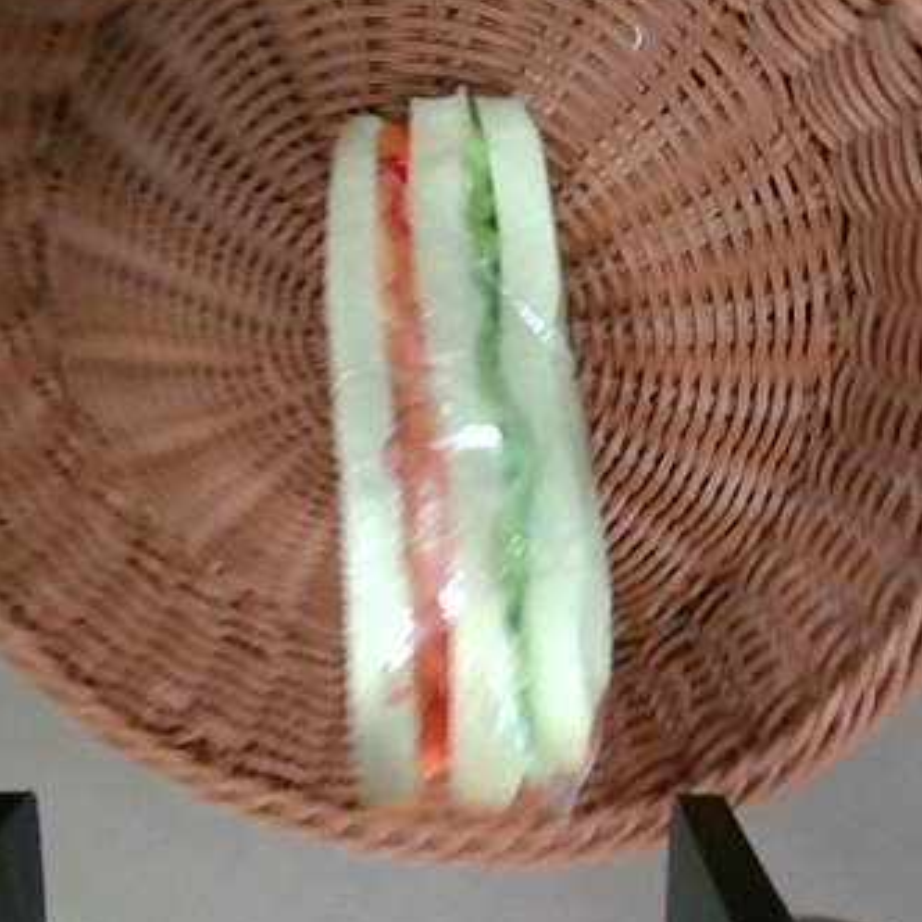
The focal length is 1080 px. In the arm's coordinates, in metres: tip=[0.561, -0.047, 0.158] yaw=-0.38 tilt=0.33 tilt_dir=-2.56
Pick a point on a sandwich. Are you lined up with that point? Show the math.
Sandwich: at (465, 537)
Spot straight below the gripper: (426, 635)
Error right in the image ≈ 0.006 m
Error up in the image ≈ 0.015 m
Image right, in the arm's axes = (cos(yaw), sin(yaw)) = (cos(-0.38), sin(-0.38)) = (0.929, -0.371)
Image up, in the arm's axes = (-sin(yaw), cos(yaw)) = (0.371, 0.929)
Move = error right · image right + error up · image up = 0.006 · (0.929, -0.371) + 0.015 · (0.371, 0.929) = (0.011, 0.012) m
New position = tip + move = (0.561, -0.047) + (0.011, 0.012) = (0.572, -0.035) m
Distance to move = √(0.011² + 0.012²) = 0.016 m
Lined up (within 0.02 m)? 0.016 < 0.02, so yes
